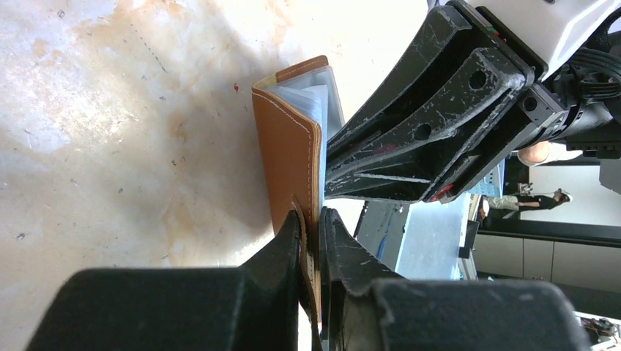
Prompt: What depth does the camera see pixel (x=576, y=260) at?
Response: 379.0 cm

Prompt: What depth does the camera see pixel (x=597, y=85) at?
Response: 16.4 cm

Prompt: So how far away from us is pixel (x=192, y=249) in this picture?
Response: 16.9 cm

